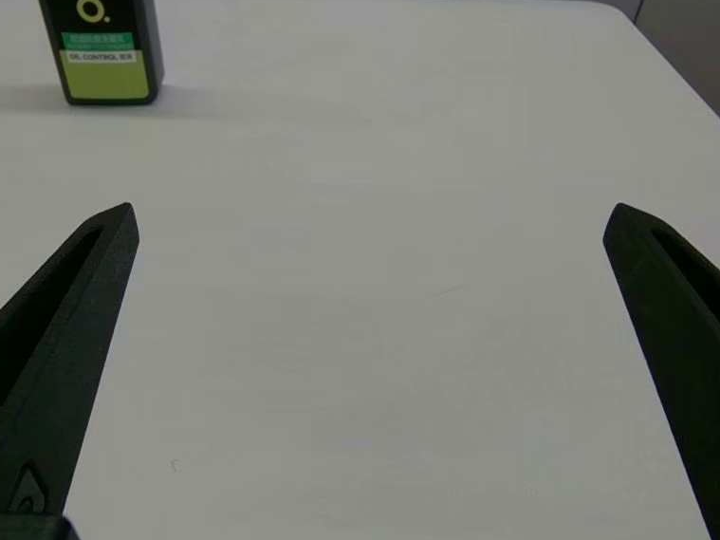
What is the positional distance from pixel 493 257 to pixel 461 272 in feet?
0.07

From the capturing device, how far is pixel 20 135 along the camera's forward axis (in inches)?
15.58

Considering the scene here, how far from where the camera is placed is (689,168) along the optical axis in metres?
0.41

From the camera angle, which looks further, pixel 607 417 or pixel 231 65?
pixel 231 65

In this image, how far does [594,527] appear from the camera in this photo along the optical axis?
244 mm

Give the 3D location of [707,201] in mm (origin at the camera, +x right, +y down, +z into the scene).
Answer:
(207, -42, 382)

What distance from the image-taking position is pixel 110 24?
373 millimetres

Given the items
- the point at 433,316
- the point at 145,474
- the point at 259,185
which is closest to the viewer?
the point at 145,474

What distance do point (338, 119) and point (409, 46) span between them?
5.08 inches

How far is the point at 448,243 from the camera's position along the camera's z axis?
1.127 ft

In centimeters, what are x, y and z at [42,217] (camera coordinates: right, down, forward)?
(-18.5, -3.0, 34.1)

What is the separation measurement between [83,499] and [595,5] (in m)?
0.59

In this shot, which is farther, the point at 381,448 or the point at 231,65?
the point at 231,65

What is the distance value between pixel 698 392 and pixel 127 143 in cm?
37.4

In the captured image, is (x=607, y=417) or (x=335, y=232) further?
(x=335, y=232)

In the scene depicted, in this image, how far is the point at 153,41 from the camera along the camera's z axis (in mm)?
397

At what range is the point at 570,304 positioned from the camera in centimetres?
31.9

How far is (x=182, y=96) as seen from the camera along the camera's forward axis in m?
0.44

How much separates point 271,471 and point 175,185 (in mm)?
194

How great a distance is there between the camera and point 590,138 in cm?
42.4

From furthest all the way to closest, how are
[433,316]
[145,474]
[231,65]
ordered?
1. [231,65]
2. [433,316]
3. [145,474]

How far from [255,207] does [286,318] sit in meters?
0.09

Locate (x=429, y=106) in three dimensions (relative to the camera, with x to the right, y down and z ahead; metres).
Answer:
(0.049, -0.118, 0.442)
